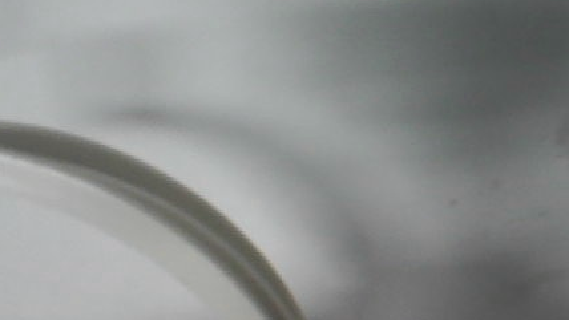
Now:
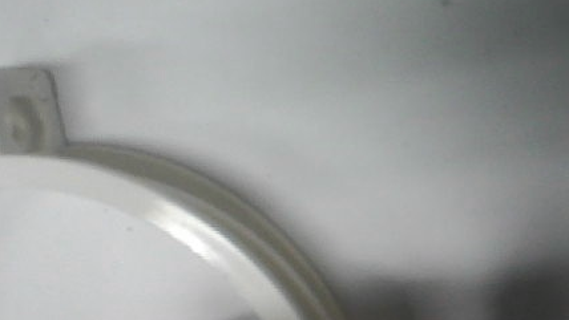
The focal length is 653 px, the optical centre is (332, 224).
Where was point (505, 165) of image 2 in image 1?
[338, 94]
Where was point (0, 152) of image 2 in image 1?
out of view
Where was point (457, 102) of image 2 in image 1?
[302, 38]
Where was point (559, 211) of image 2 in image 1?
[377, 136]
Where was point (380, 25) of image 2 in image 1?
out of view
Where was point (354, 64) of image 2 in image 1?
out of view
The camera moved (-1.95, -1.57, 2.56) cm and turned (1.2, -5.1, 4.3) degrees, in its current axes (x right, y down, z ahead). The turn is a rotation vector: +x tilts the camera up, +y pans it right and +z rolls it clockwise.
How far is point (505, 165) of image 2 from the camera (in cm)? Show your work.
In image 1: (338, 94)
Lens distortion: small
Without the rotation = (338, 94) rotated by (-1.2, 5.1, -4.3) degrees = (387, 105)
Disparity in x = 387 - 505 = -118 px
Pixels from centre = 387 - 332 = 55 px
Depth = (focal length · move right - pixels from centre · move ahead) / disparity = (653 · (-1.95) - 55 · 2.56) / (-118) = (-1273.35 - 140.8) / (-118) = -1414.15 / (-118) = 12.0 cm
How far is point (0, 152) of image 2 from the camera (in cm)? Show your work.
In image 1: out of view, so can't triangulate
Depth by eye ≈ 12.2 cm
